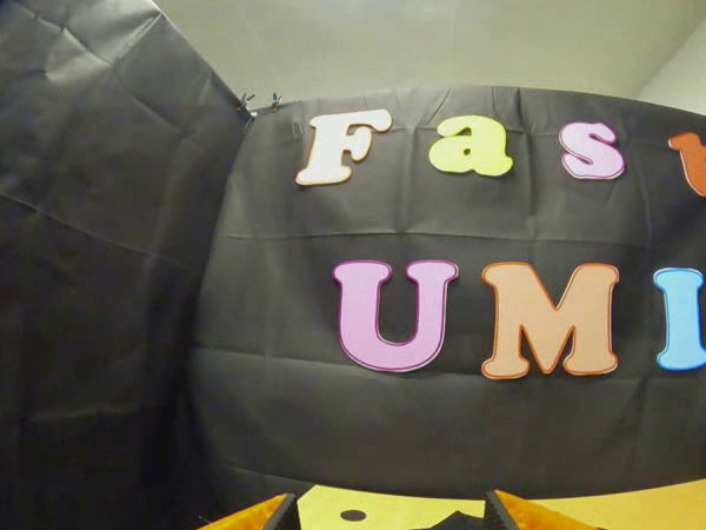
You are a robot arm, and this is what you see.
Q: What distance separates the spot at [401, 127] from the camera?
Options: 1056mm | 527mm
A: 1056mm
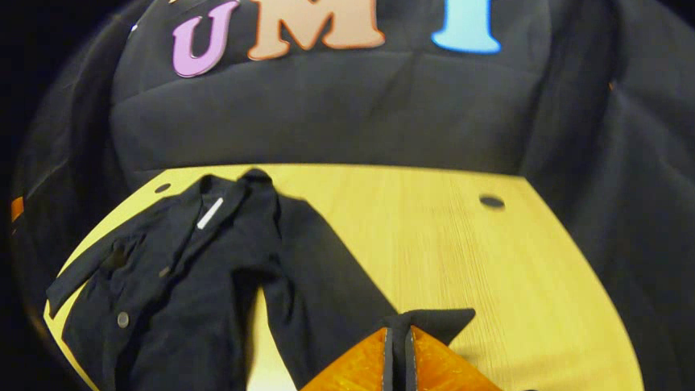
Q: What distance separates the spot at [455, 343] from the camera?
Options: 114mm | 211mm
A: 211mm
